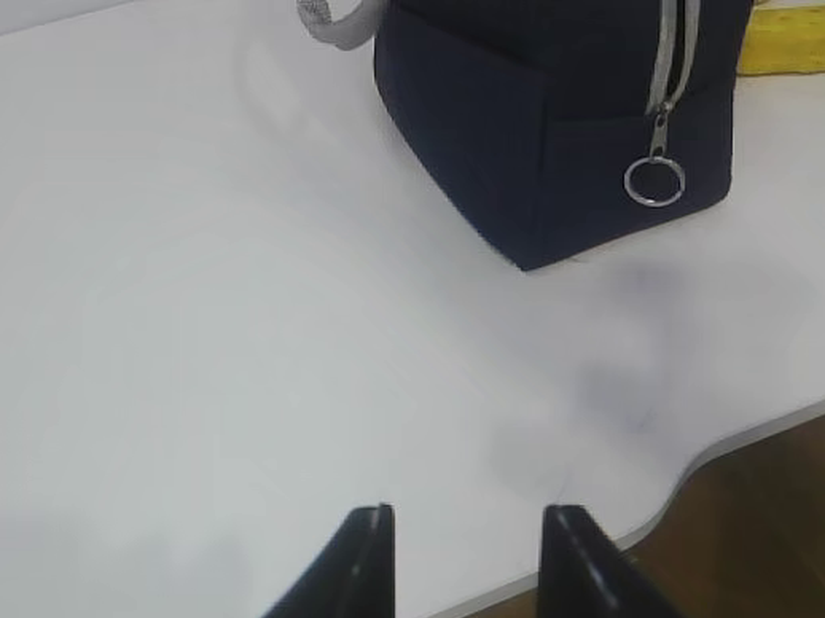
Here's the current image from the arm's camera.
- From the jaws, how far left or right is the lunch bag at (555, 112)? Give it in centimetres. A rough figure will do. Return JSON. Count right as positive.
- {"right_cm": 4}
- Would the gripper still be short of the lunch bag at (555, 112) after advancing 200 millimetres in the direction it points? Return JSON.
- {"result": true}
